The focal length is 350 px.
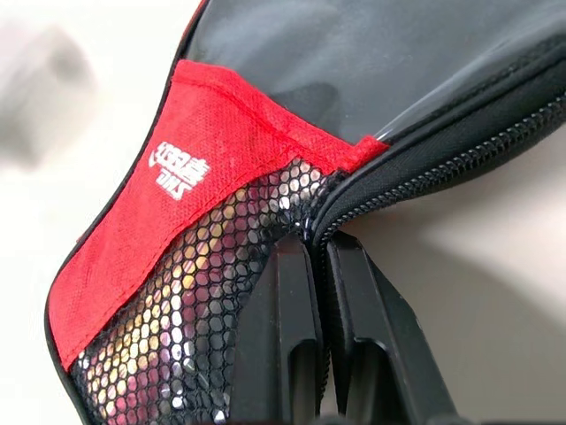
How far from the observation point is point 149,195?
0.404 feet

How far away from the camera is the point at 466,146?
70mm

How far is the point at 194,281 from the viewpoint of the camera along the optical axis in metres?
0.10

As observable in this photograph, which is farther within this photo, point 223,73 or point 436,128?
point 223,73

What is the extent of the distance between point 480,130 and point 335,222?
0.04 m

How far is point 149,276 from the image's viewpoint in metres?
0.12

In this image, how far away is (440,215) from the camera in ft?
0.32

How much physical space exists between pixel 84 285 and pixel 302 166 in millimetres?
98

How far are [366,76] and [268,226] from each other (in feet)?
0.18

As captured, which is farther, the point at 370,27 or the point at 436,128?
the point at 370,27

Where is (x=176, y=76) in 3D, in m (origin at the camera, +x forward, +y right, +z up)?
(0.133, -0.039, 0.052)

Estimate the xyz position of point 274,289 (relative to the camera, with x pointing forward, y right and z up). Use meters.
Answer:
(0.071, -0.001, -0.016)

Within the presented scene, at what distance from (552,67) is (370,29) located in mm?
60

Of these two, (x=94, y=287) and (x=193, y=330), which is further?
(x=94, y=287)

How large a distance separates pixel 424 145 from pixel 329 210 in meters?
0.03

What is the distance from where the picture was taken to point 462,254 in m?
0.09

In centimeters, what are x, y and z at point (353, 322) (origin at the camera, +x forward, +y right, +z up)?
(6.3, 1.3, -2.0)

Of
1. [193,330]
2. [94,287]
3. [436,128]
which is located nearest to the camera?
[436,128]

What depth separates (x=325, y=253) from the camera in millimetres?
82

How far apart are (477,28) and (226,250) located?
9.0 centimetres

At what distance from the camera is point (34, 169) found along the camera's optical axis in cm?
24.0

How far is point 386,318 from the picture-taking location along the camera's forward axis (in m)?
0.06

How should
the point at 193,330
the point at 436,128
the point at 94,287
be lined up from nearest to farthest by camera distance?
the point at 436,128 < the point at 193,330 < the point at 94,287
